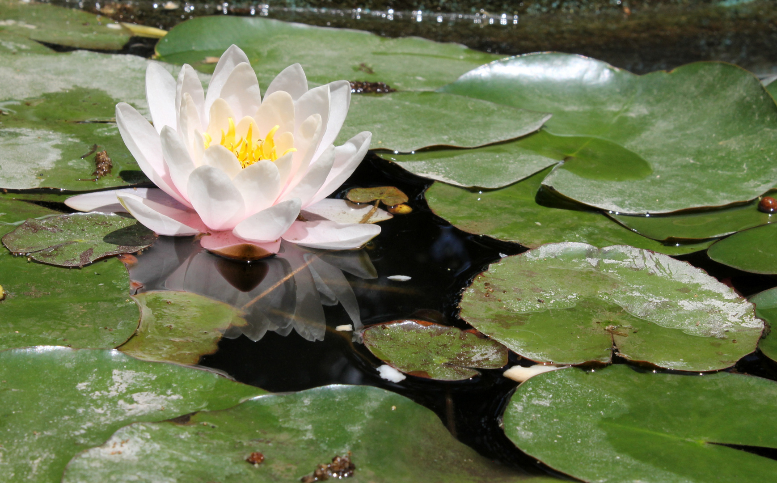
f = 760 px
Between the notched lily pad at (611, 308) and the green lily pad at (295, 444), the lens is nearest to the green lily pad.
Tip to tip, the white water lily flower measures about 12.2cm.
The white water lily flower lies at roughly 32.8cm from the camera.
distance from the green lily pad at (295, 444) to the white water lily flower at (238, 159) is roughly 14.0cm
